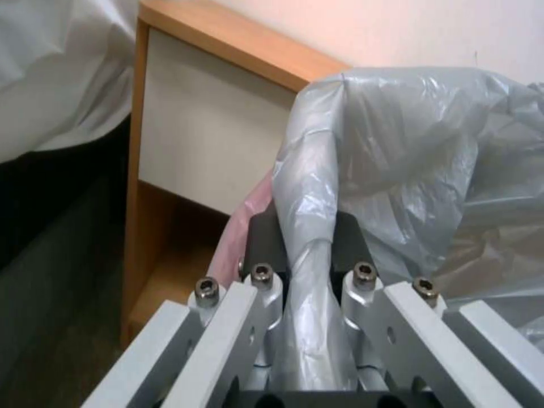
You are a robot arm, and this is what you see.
From the camera, how far is the spot at pixel (198, 141)? [centimeters]
Answer: The camera is 34.2 centimeters from the spot at pixel (198, 141).
Could you figure out which of the spot at pixel (85, 120) and the spot at pixel (95, 194) is farther away?
Answer: The spot at pixel (95, 194) is the farther one.
i need the depth for the spot at pixel (207, 138)
[centimeters]
Answer: Somewhere near 34.0 centimeters.
Can you measure the spot at pixel (98, 39) to the spot at pixel (261, 50)? [centimeters]
Answer: I get 20.2 centimeters.
Depth to the spot at pixel (198, 154), please. [centimeters]
Answer: The depth is 34.9 centimeters.
Estimate the real-world distance between the spot at pixel (198, 141) and the spot at pixel (95, 194). [centimeters]
Answer: Somewhere around 33.2 centimeters.
what is distance of the spot at pixel (98, 39) to the camera
[centimeters]
Answer: Roughly 33.7 centimeters.
